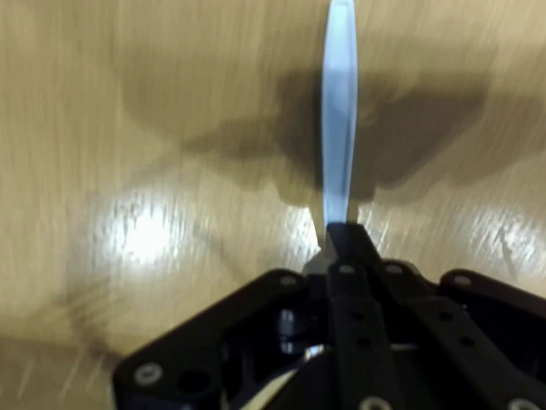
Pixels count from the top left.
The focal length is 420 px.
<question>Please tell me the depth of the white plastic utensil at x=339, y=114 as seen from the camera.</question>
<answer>~0.148m</answer>
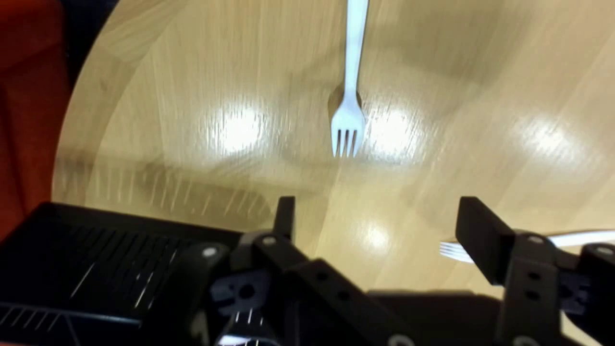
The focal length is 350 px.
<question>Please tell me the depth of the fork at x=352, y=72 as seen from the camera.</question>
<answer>~0.244m</answer>
